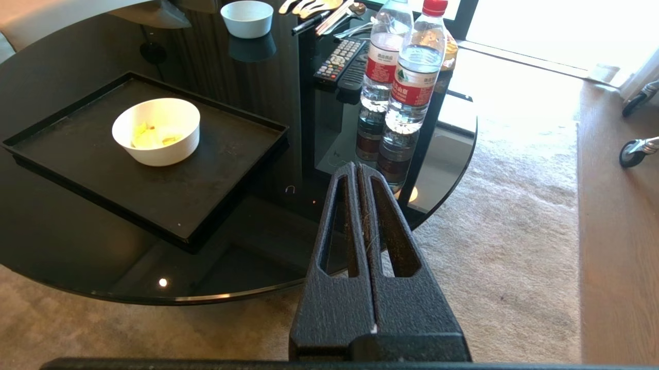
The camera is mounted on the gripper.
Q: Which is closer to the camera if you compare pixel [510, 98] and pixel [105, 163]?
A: Pixel [105, 163].
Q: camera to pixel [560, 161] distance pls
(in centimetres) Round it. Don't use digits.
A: One hundred twenty-two centimetres.
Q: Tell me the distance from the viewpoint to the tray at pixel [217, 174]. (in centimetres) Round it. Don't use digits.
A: Forty-eight centimetres.
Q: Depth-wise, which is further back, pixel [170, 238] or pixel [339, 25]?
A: Pixel [339, 25].
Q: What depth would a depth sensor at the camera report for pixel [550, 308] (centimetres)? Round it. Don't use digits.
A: Eighty-six centimetres.
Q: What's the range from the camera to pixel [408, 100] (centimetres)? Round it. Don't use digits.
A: Fifty-one centimetres.
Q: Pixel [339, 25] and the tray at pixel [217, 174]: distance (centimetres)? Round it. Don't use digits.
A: Fifty-six centimetres.
